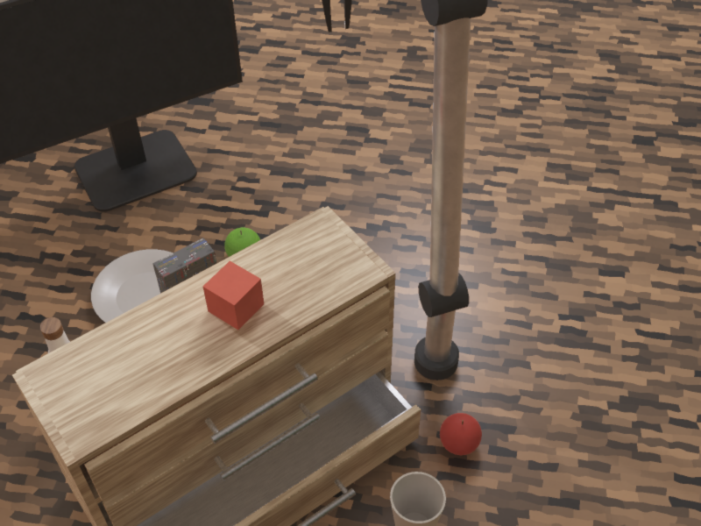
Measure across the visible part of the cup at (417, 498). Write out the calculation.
True span: about 8.0 cm
Edge pixels: (390, 498), (445, 498)
Span in the image = 445 - 390 = 55 px
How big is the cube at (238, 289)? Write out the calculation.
True span: about 7.8 cm
Edge pixels: (214, 314), (253, 274)
Span in the image = sqrt((253 - 214)^2 + (314 - 274)^2) = 56 px
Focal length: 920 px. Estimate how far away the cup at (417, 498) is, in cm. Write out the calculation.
Depth = focal length * true span / span in the image = 920 * 8.0 / 55 = 133.8 cm
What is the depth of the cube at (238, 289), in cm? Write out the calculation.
Depth = focal length * true span / span in the image = 920 * 7.8 / 56 = 128.1 cm
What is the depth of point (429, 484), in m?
1.344
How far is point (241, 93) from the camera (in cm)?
206.4
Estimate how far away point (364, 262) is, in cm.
131.5
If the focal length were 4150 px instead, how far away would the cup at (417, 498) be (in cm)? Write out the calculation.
Depth = focal length * true span / span in the image = 4150 * 8.0 / 55 = 603.6 cm
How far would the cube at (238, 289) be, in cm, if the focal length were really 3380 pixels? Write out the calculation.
Depth = focal length * true span / span in the image = 3380 * 7.8 / 56 = 470.8 cm
